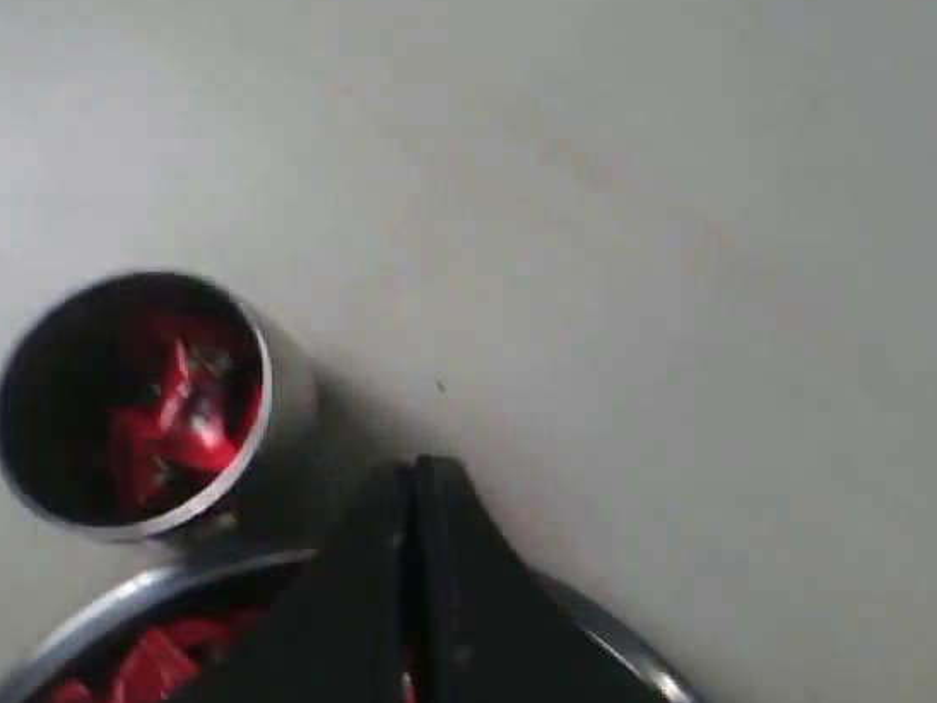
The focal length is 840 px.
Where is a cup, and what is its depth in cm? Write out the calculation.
Pixel: (282, 414)
Edge pixels: (145, 541), (191, 277)
Span in pixels = √((191 − 145)² + (541 − 277)²) = 268 px
True span ≈ 6.4 cm
Depth = focal length × true span ÷ span in pixels = 840 × 6.4 ÷ 268 = 20.1 cm
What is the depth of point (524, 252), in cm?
28.5
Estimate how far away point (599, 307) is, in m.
0.278
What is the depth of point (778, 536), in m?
0.254
